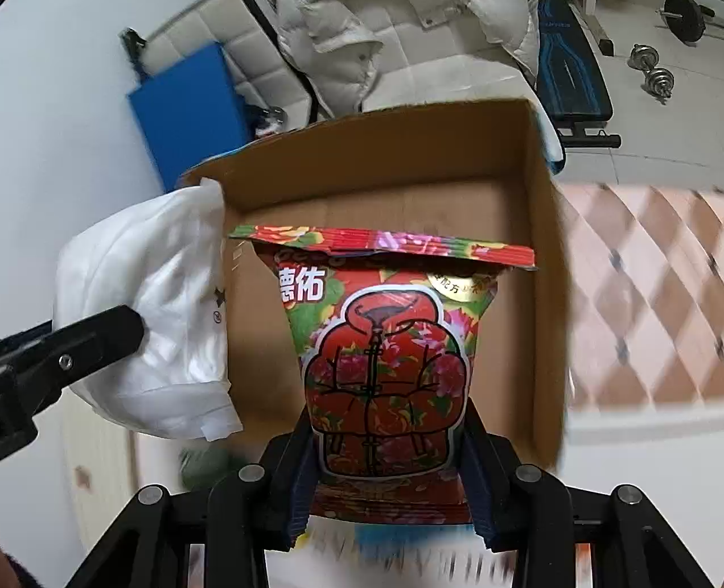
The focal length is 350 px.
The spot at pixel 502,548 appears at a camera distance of 0.06 meters.
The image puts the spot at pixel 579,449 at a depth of 0.23 meters.
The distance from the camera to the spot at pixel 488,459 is 0.08 meters.
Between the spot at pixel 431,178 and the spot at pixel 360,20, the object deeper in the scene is the spot at pixel 360,20.
